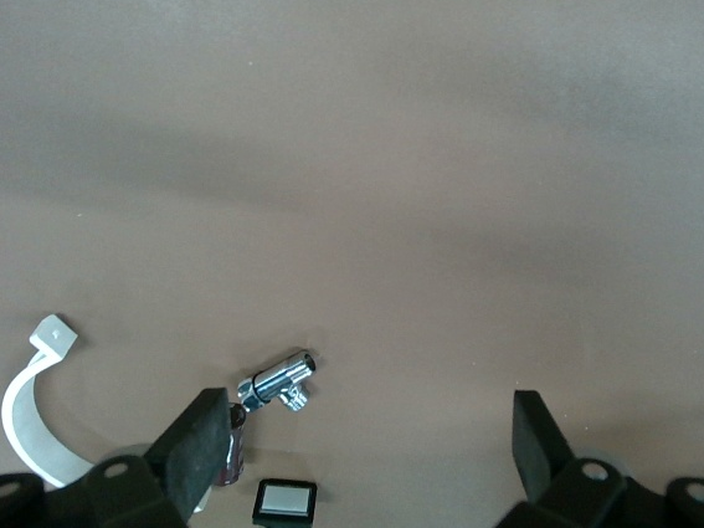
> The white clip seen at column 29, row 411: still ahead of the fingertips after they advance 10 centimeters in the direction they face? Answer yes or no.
yes
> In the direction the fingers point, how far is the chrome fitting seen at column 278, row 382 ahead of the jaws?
0.186 meters ahead.
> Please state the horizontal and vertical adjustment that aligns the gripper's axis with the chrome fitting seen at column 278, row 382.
It's 0.081 meters left and 0.063 meters down.
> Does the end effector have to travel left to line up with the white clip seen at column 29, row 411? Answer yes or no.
yes
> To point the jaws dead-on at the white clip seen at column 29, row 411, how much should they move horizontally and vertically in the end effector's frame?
Move 0.277 meters left and 0.092 meters down.
